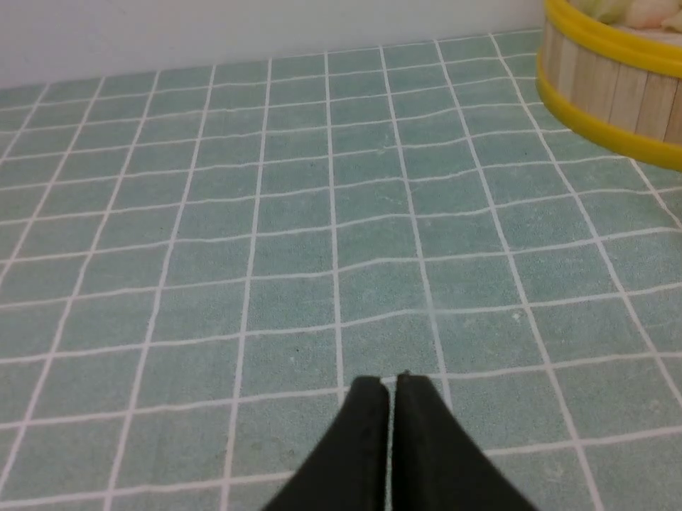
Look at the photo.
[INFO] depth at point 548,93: 448 mm
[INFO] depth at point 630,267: 325 mm
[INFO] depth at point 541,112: 452 mm
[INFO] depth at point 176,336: 327 mm
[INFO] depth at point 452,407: 275 mm
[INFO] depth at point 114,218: 410 mm
